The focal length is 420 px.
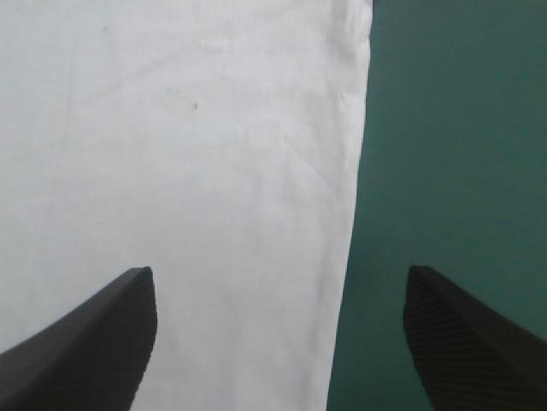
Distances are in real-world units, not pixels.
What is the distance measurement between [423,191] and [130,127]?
15.9 cm

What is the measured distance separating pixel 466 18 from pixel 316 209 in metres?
0.129

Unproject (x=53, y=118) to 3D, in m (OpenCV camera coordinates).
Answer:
(-0.117, -0.036, 0.227)

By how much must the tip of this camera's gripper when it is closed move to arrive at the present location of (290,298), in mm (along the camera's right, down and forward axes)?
(8, 27, 98)

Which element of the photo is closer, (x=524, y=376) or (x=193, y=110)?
(x=524, y=376)

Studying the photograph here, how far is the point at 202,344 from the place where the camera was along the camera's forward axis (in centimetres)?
22.0

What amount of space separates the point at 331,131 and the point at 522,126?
10.0 centimetres

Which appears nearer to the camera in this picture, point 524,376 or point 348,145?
point 524,376

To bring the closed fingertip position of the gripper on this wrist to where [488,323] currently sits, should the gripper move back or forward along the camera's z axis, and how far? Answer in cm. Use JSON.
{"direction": "back", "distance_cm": 3.5}

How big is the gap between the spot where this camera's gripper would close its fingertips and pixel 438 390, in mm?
46

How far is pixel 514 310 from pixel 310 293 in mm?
104

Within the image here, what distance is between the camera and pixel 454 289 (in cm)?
10.2

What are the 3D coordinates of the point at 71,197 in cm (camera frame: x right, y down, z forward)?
(-10.6, 0.6, 22.5)

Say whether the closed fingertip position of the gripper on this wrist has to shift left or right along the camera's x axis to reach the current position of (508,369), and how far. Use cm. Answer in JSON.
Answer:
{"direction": "right", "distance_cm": 3.9}

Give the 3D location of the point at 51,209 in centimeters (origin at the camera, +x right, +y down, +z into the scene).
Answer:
(-11.6, 1.3, 22.4)

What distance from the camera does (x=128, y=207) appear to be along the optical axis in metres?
0.224

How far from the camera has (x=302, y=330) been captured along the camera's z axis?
0.220m

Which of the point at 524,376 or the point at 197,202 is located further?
the point at 197,202

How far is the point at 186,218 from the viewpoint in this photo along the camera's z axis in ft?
0.733

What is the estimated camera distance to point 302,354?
0.219m

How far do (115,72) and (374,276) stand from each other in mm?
175

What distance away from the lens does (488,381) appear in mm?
79

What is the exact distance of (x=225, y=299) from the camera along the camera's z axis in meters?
0.221

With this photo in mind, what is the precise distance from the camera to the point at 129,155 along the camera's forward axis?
0.225 meters

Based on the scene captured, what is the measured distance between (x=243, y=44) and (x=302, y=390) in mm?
184
